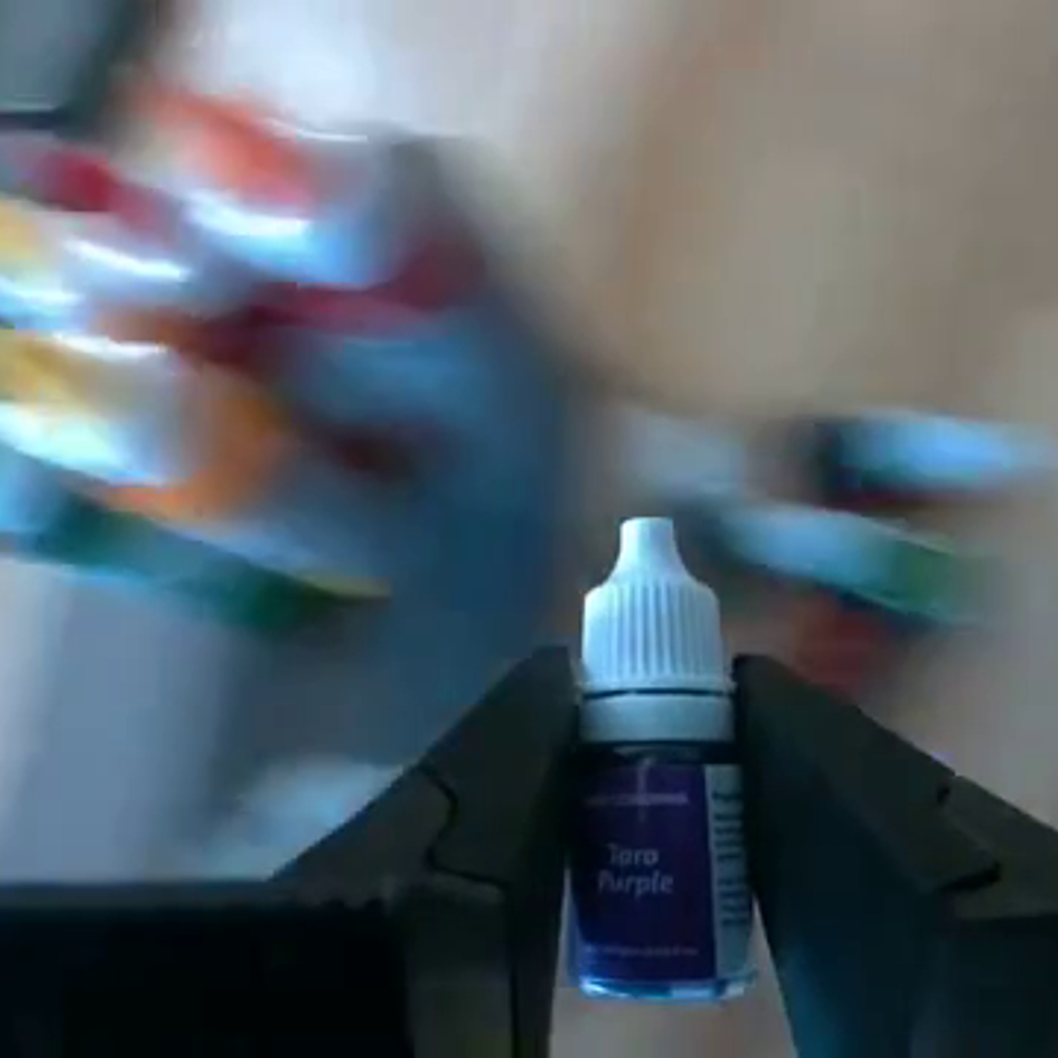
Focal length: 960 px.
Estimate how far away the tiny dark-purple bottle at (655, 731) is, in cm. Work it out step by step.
Physical span ≈ 4.7 cm
Opposite edges: (650, 518), (662, 1000)
Apparent span = sqrt((662 - 650)^2 + (1000 - 518)^2) = 482 px
Distance from the camera = focal length * physical span / apparent span = 960 * 4.7 / 482 = 9.4 cm
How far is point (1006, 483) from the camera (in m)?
0.200
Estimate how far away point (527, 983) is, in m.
0.070
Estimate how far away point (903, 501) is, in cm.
20.7
